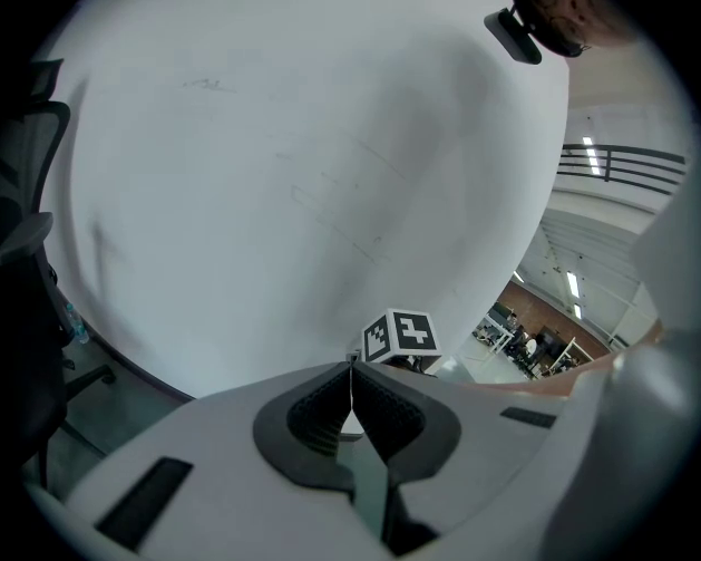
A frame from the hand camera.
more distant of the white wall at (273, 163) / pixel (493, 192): pixel (493, 192)
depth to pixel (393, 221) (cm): 26.2
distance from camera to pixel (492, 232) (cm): 29.1
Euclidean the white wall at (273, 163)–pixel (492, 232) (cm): 43.4
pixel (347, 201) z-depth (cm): 24.3
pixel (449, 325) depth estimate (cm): 36.2
